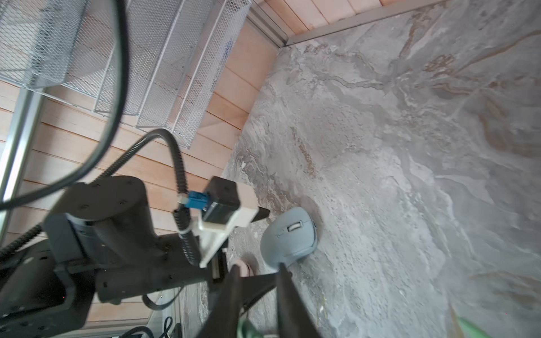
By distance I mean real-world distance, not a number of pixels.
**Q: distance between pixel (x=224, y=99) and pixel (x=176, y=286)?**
Around 45.3 cm

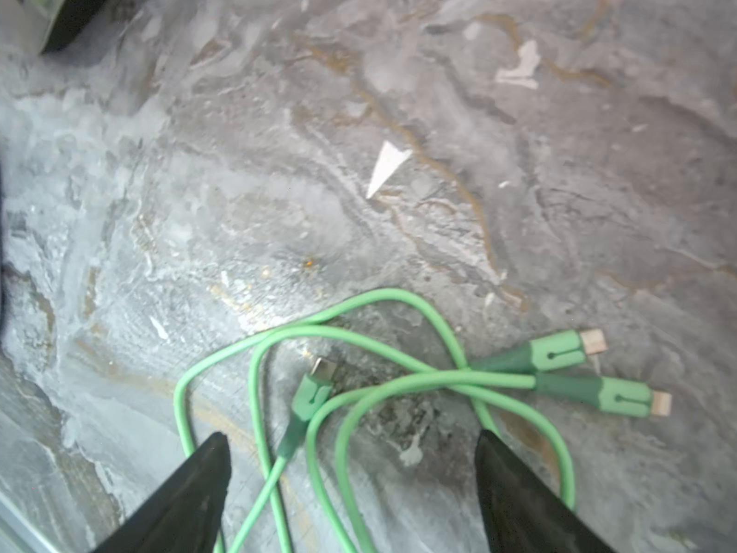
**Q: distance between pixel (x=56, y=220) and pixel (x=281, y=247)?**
Around 11.3 cm

